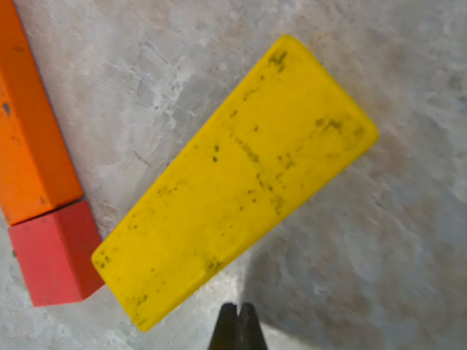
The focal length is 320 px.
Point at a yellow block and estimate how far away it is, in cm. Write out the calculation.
Location: (233, 182)
Endpoints: (185, 146), (264, 235)
Size in pixels = √((264 - 185)² + (235 - 146)²) = 119 px
Real size ≈ 3.0 cm
Distance from the camera = focal length × real size / size in pixels = 320 × 3.0 / 119 = 8.1 cm
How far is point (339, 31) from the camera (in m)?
0.079
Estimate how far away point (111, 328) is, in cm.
12.9
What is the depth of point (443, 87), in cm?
7.3
